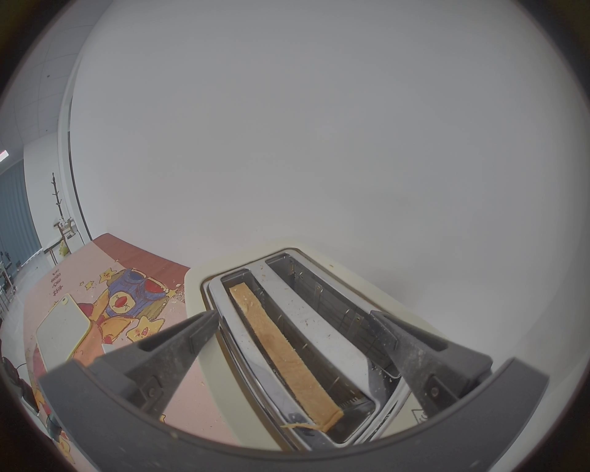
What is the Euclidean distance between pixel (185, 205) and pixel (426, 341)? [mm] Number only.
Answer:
367
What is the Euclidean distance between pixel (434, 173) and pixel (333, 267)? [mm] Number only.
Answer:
170
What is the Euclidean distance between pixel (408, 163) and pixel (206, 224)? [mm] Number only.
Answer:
331
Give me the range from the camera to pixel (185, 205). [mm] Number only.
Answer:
270
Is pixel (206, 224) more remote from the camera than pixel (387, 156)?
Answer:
Yes.
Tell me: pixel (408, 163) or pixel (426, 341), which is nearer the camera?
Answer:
pixel (426, 341)
